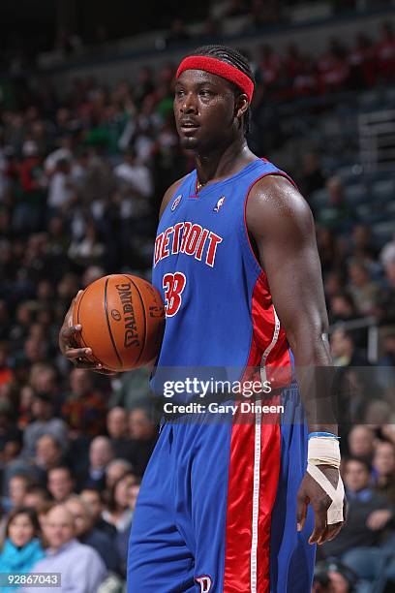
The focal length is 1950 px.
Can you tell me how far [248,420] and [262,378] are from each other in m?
0.15

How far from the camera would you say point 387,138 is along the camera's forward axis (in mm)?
24286

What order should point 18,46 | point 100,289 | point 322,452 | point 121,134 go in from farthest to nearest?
point 18,46 > point 121,134 > point 100,289 > point 322,452

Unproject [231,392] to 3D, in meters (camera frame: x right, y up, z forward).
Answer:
(0.10, -0.28, 5.60)

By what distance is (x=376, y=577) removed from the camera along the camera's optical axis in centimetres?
1029

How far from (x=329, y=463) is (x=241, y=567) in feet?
1.56

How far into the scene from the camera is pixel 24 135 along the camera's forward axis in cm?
2836

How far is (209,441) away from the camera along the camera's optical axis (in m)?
5.50

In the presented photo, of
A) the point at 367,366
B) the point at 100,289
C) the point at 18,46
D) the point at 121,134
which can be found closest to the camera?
the point at 100,289

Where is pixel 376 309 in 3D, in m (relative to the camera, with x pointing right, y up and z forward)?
(1.47, -0.11, 15.96)

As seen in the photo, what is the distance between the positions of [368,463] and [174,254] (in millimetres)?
6468

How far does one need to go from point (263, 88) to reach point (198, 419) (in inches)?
833

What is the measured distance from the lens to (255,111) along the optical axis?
73.9 ft

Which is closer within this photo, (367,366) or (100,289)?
(100,289)

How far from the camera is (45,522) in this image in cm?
1137

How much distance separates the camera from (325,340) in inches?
209

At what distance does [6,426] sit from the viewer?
56.7ft

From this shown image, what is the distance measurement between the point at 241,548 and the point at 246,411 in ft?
1.39

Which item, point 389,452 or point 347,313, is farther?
point 347,313

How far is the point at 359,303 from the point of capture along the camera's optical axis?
16.9m

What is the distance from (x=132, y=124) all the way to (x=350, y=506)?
1628cm

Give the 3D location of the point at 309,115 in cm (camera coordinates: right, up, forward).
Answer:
(150, 242, 2604)

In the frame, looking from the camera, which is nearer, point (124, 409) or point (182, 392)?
point (182, 392)
